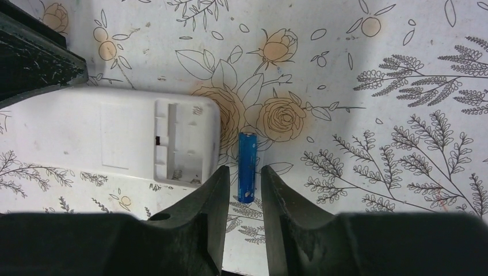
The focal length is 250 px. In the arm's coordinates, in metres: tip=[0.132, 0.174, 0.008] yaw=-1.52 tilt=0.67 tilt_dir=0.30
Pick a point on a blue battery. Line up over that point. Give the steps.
Blue battery: at (248, 138)
Going straight down, the gripper lands at: (245, 171)
Error right in the picture ~ 0.003 m
Error up in the picture ~ 0.021 m
Picture right, in the arm's axes = (cos(yaw), sin(yaw)) = (cos(-1.52), sin(-1.52)) = (0.051, -0.999)
Picture up, in the arm's axes = (-sin(yaw), cos(yaw)) = (0.999, 0.051)
Move = error right * picture right + error up * picture up = 0.003 * (0.051, -0.999) + 0.021 * (0.999, 0.051) = (0.021, -0.002) m
Goal = tip + move = (0.132, 0.174) + (0.021, -0.002) = (0.153, 0.172) m
Distance to move = sqrt(0.021**2 + (-0.002)**2) = 0.021 m
Lined up already (within 0.02 m)? 0.021 >= 0.02, so no
